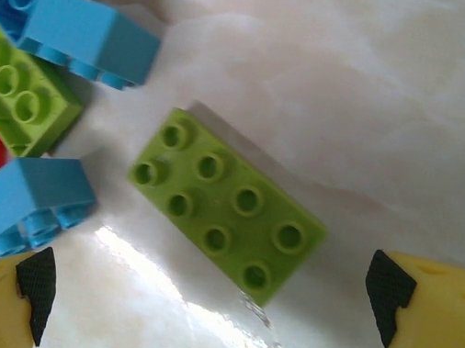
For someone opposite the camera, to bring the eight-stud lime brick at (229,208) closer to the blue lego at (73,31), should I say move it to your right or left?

right

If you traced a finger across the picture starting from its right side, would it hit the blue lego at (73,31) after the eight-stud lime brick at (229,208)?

yes

